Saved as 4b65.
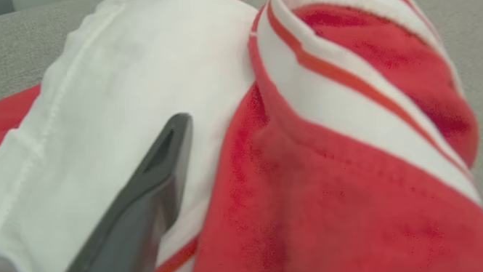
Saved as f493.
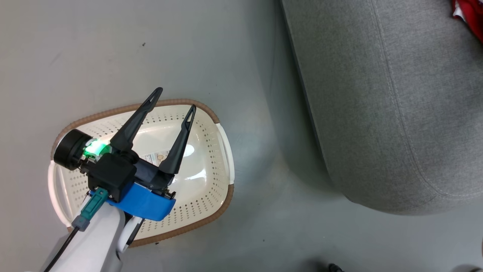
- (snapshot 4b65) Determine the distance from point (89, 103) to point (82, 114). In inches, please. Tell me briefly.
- About 0.2 in.
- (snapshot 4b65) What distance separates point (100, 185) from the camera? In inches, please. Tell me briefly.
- It's roughly 4.1 in from the lens.
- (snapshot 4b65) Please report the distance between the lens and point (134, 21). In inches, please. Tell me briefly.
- The camera is 5.4 in from point (134, 21).
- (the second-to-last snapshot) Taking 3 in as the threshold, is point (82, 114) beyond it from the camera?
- yes
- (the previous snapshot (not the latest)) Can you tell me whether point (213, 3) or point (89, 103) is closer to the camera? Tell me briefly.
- Point (89, 103) is closest.
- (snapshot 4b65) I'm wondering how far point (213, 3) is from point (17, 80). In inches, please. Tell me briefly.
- 6.2 in or so.
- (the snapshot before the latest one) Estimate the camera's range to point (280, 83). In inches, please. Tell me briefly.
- That's 4.1 in.
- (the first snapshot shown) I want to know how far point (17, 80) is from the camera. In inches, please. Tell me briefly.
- That's 9.0 in.
